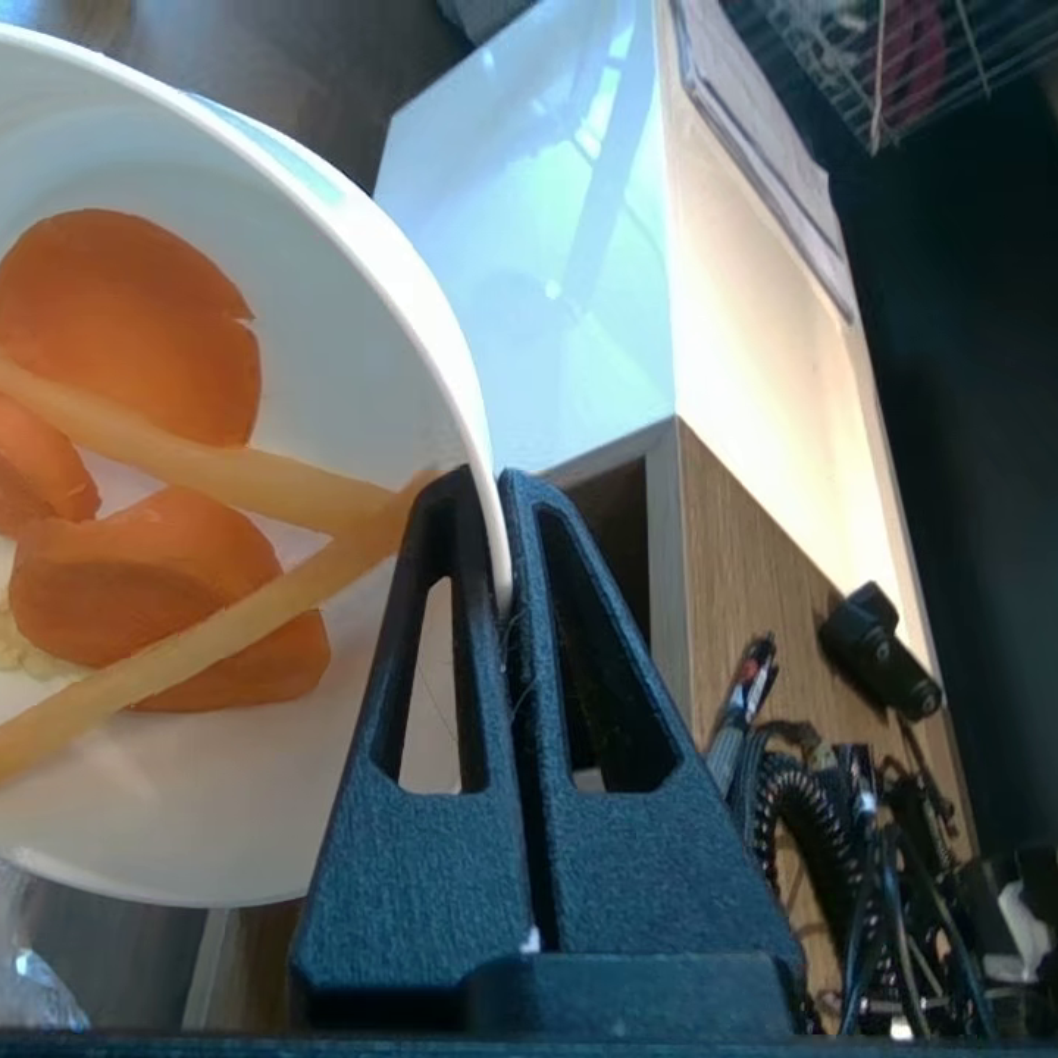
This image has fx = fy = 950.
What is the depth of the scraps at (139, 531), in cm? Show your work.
Actual size ≈ 8.4 cm
Endpoints: (41, 221), (196, 710)
Apparent size = sqrt((196 - 41)^2 + (710 - 221)^2) = 513 px
Distance from the camera = focal length * actual size / apparent size = 950 * 8.4 / 513 = 15.6 cm
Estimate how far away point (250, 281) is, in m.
0.141
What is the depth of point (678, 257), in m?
0.564
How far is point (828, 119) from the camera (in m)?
0.926
